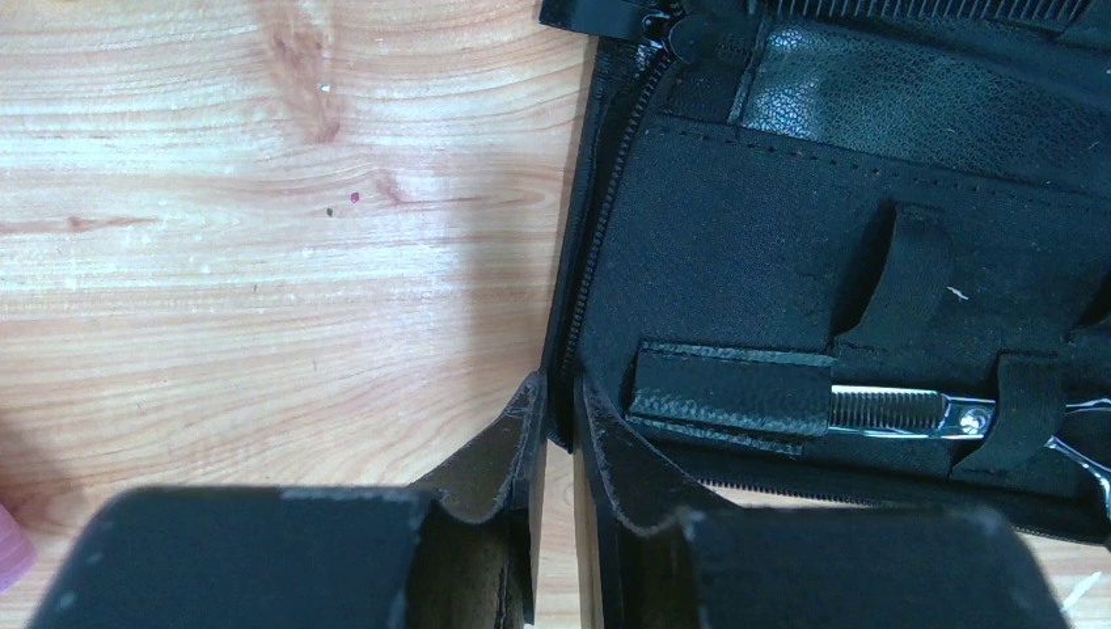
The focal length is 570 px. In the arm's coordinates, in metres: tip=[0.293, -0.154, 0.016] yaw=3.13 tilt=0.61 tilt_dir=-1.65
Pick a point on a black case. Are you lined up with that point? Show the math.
Black case: pixel (839, 219)
Where the gripper would land if lowered straight down: (559, 378)
Offset right in the image ~ 0.070 m
Offset up in the image ~ 0.044 m
Image right, in the arm's axes = (cos(yaw), sin(yaw)) = (cos(3.13), sin(3.13)) = (-1.000, 0.012)
Image up, in the arm's axes = (-sin(yaw), cos(yaw)) = (-0.012, -1.000)
Move = offset right * image right + offset up * image up = 0.070 * (-1.000, 0.012) + 0.044 * (-0.012, -1.000) = (-0.071, -0.043) m
Goal = tip + move = (0.293, -0.154) + (-0.071, -0.043) = (0.222, -0.197) m
Length of the move = sqrt((-0.071)**2 + (-0.043)**2) = 0.083 m
Lined up (within 0.02 m)? 0.083 >= 0.02, so no
